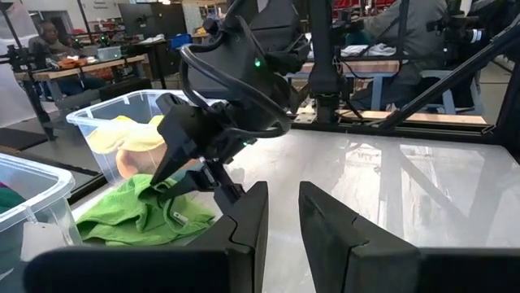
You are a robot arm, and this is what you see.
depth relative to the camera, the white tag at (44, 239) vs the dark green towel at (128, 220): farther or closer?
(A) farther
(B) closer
(B)
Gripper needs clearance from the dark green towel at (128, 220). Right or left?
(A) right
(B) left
(A)
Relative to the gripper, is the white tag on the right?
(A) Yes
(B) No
(B)
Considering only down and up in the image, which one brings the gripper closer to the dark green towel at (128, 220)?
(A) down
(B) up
(A)
